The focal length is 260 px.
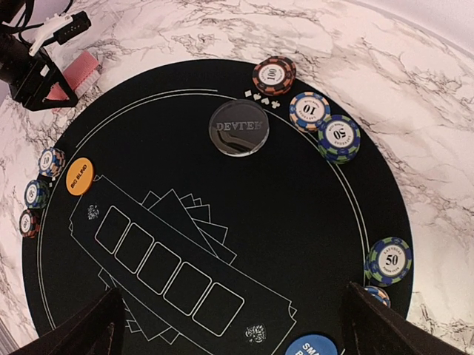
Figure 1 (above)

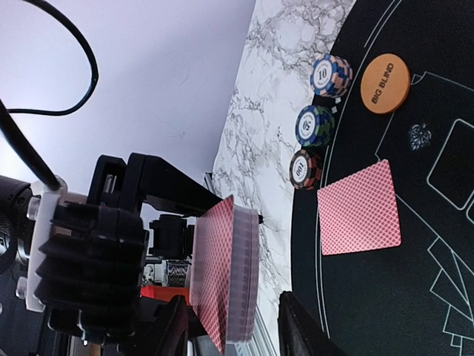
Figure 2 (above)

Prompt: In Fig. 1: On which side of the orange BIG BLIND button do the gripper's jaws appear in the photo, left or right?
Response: right

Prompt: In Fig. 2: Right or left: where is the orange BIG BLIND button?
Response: right

